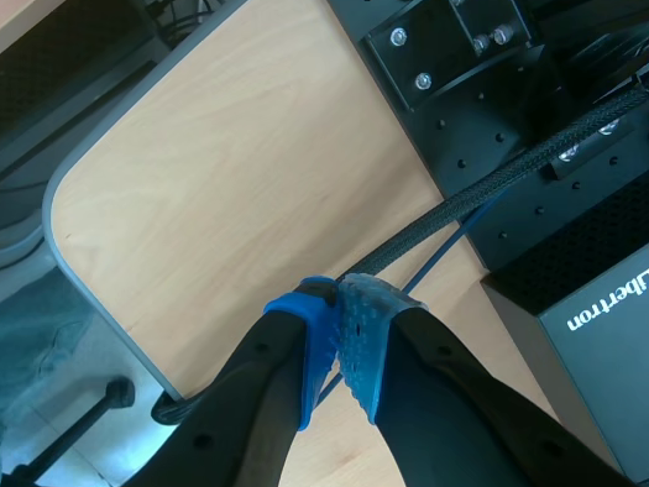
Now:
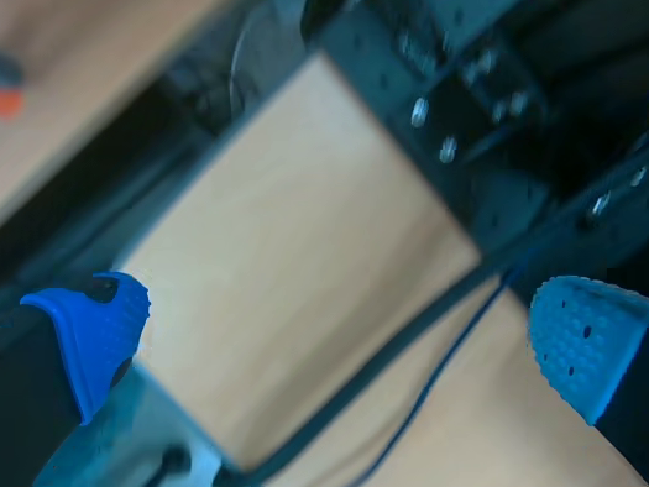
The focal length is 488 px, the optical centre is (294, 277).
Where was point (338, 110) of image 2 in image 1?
[311, 24]
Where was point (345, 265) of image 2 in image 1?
[305, 194]
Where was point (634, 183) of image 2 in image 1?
[606, 132]
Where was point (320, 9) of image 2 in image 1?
out of view
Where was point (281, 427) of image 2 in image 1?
[226, 356]
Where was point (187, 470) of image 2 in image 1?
[130, 401]
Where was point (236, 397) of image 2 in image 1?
[181, 324]
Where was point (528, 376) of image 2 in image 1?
[475, 322]
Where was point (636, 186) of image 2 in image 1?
[607, 135]
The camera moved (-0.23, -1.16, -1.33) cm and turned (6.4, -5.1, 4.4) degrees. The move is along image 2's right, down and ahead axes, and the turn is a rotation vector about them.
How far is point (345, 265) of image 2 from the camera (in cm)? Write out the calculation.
Same point in image 1: (305, 194)
Lens distortion: small
With the camera's turn undone = (305, 194) rotated by (-6.4, 5.1, -4.4) degrees = (344, 247)
Parallax in y = 247 - 265 = -18 px
Pixels from centre = 247 - 277 = -30 px
Depth = (focal length · move down - pixels from centre · move ahead) / parallax = (488 · (-1.16) - (-30) · (-1.33)) / (-18) = (-566.08 - 39.9) / (-18) = -605.98 / (-18) = 33.7 cm
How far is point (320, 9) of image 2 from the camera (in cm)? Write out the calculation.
Same point in image 1: out of view, so can't triangulate
Depth by eye ≈ 38.2 cm
